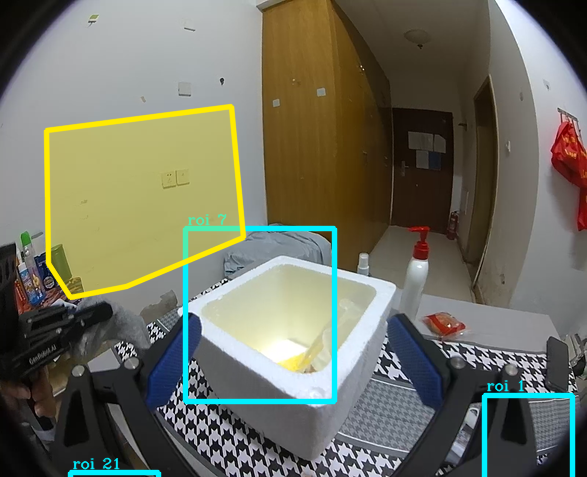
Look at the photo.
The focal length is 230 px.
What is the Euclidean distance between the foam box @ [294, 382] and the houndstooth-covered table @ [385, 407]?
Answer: ~20.9 cm
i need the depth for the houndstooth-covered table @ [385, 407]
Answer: ~23.4 cm
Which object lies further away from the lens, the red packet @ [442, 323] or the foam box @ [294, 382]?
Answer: The red packet
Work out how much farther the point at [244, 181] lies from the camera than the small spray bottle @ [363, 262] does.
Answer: ~108.5 cm
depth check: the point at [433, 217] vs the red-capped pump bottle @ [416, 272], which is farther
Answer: The point at [433, 217]
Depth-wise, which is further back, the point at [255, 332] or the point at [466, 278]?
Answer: The point at [466, 278]
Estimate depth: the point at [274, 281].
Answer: ~30.6 cm
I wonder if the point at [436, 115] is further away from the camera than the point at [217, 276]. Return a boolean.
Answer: True
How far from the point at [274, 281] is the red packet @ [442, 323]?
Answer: ~33.0 cm
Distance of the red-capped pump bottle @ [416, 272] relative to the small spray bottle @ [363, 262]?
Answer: ~10.7 cm
